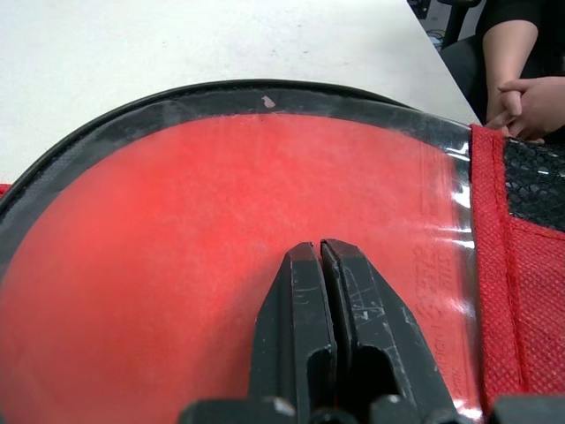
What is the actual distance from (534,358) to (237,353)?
8.1 centimetres

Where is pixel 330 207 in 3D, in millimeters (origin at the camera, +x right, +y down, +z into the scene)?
(17, -2, 124)

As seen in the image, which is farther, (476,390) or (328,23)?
(328,23)

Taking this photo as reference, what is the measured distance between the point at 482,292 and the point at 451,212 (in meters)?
0.032

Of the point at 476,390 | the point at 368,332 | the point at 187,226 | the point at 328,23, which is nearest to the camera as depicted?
the point at 368,332

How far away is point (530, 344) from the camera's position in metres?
0.096

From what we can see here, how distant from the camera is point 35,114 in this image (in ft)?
0.570

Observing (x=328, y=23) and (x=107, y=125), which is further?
(x=328, y=23)

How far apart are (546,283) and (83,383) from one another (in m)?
0.133

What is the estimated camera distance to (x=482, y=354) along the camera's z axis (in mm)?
94

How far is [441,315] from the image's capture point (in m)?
0.099

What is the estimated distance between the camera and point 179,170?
0.428 feet

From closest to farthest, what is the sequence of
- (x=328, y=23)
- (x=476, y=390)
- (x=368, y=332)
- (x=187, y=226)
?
(x=368, y=332)
(x=476, y=390)
(x=187, y=226)
(x=328, y=23)

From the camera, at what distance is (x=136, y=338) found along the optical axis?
95 mm

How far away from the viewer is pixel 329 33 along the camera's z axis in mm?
249

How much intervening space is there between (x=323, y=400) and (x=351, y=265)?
0.028 m

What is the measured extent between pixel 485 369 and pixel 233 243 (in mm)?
80

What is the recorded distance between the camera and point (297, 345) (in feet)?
0.198

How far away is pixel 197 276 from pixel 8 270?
0.183 ft

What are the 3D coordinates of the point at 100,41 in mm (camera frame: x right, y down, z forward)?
(-118, -112, 222)

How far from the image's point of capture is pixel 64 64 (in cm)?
20.3

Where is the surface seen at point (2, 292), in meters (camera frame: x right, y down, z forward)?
(-0.081, 0.023, 0.099)
